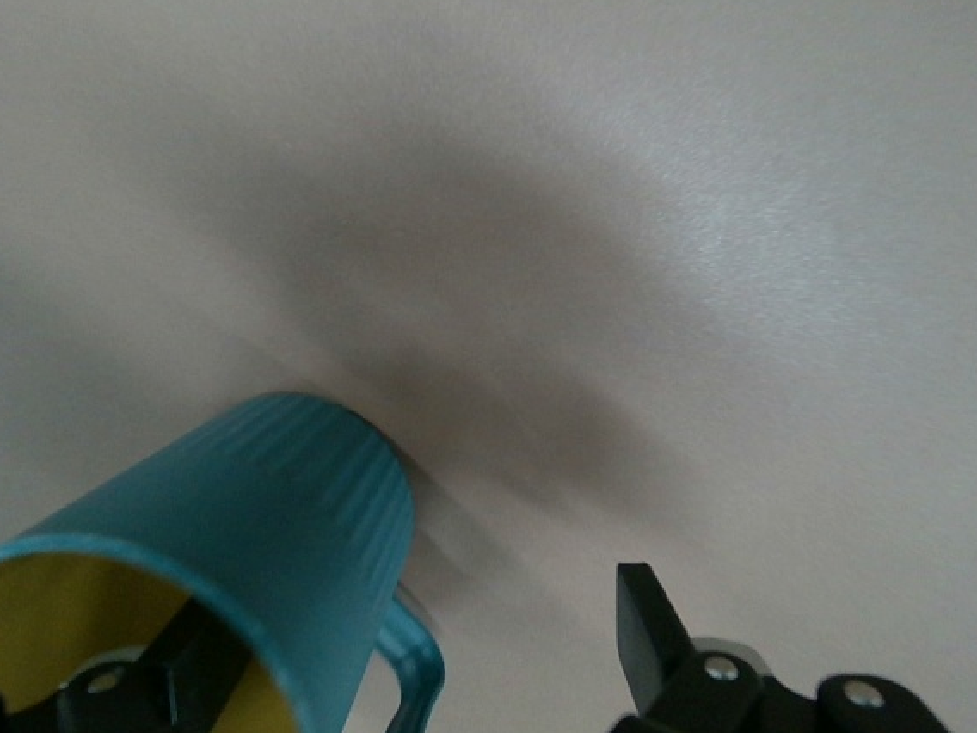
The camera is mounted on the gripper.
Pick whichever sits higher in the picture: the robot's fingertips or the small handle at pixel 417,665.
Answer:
the robot's fingertips
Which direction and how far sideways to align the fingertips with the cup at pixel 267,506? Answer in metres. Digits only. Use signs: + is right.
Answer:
-0.035
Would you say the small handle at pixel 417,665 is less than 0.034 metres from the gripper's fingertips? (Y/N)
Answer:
N
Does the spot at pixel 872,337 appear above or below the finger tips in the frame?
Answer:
above
